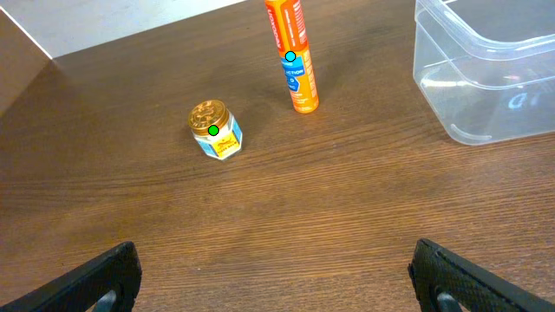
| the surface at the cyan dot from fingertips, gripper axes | 1.1 centimetres right, 4.2 centimetres up and 19.7 centimetres forward |
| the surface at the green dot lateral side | left |
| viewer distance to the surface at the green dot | 26.2 centimetres |
